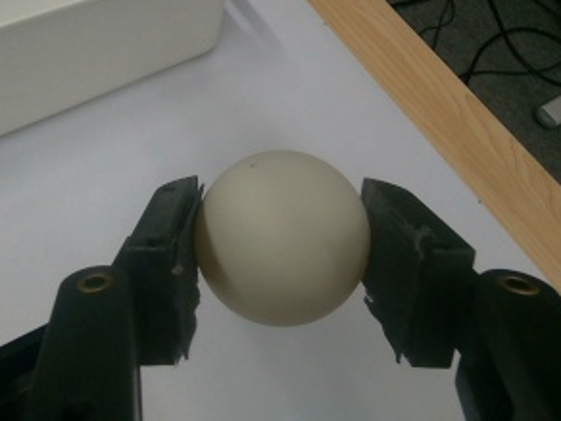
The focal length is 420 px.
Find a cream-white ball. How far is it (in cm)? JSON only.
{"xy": [279, 237], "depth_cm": 8.2}
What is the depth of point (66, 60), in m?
0.25
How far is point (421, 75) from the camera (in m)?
0.39
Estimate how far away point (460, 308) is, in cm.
7.4
